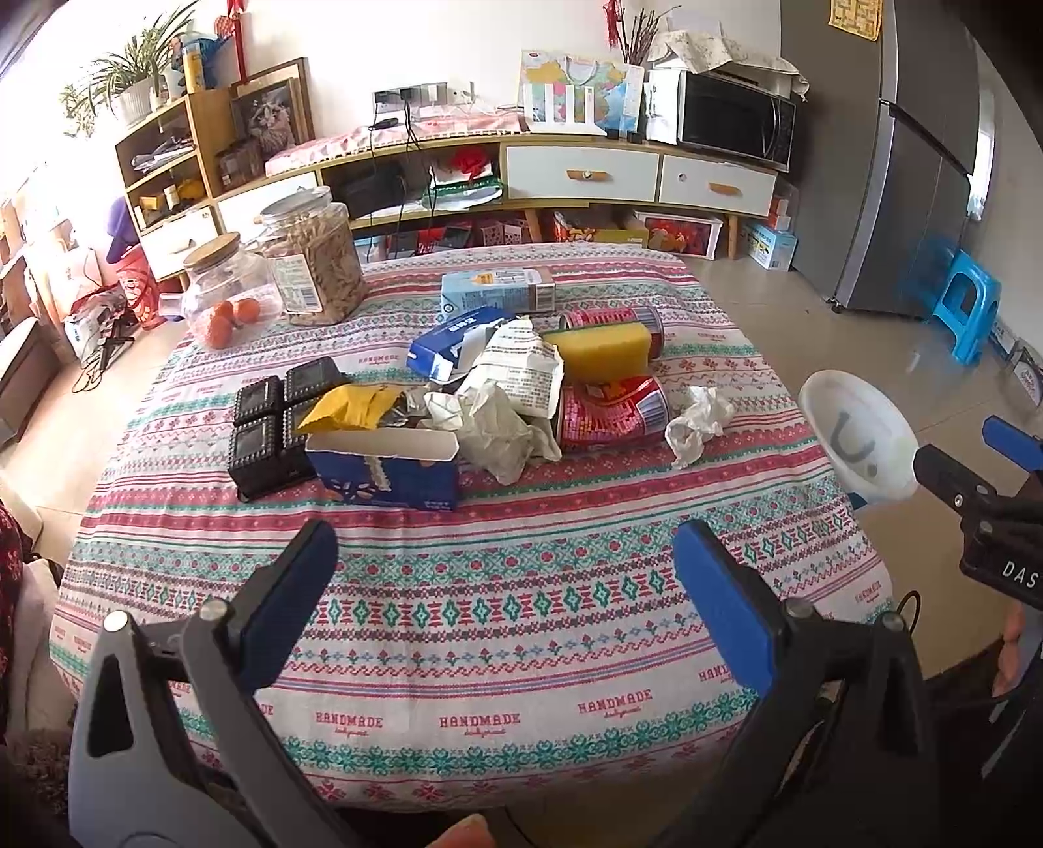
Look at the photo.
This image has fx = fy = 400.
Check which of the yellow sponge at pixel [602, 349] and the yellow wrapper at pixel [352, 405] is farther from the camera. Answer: Looks like the yellow sponge.
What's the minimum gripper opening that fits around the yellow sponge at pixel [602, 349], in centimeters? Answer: 4.5 centimeters or so.
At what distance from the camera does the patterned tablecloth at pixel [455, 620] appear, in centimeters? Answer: 20.9 centimeters or so.
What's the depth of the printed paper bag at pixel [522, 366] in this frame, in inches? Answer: Roughly 11.1 inches.
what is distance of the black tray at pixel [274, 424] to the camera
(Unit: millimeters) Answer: About 277 millimeters from the camera.
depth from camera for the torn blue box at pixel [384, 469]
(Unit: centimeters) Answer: The depth is 23.2 centimeters.
